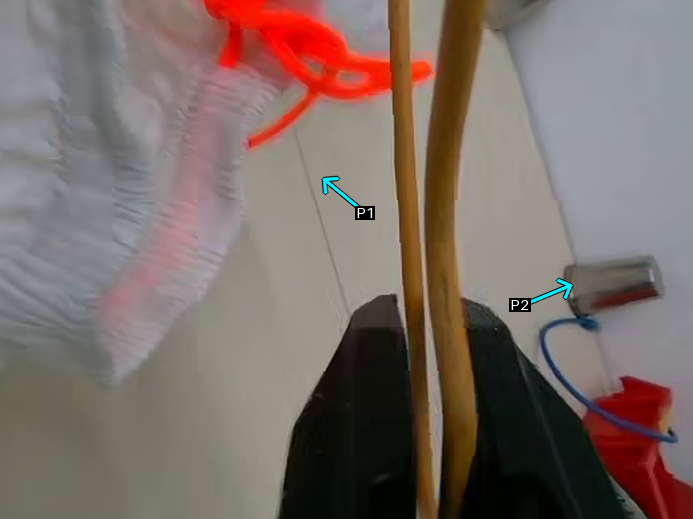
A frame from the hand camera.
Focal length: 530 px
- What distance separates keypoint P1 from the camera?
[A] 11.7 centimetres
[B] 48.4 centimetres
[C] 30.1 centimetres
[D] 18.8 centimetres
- C
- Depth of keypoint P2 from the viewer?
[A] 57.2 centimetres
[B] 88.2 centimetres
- A
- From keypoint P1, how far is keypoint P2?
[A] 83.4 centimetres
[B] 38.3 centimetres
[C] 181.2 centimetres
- B
